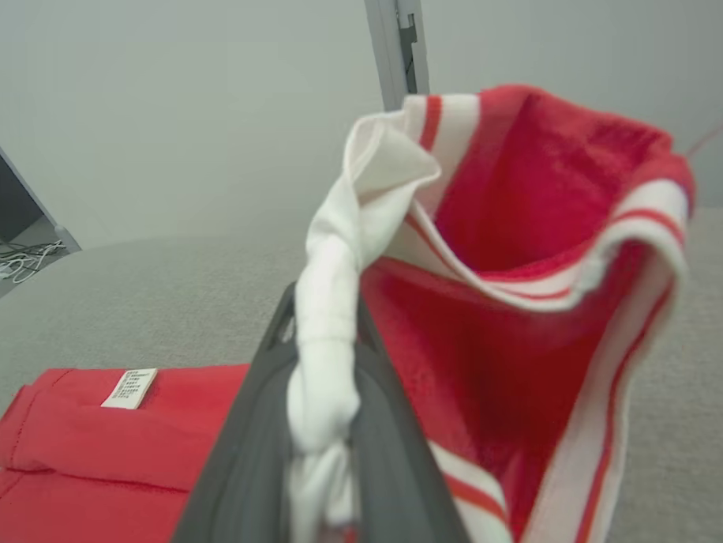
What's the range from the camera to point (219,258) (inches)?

15.9in.

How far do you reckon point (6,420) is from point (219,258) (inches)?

8.8in.

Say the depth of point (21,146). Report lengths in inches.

32.4in.

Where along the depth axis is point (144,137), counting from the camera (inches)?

28.5in.

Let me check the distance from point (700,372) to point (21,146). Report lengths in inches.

47.0in.

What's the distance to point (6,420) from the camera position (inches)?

9.0in.

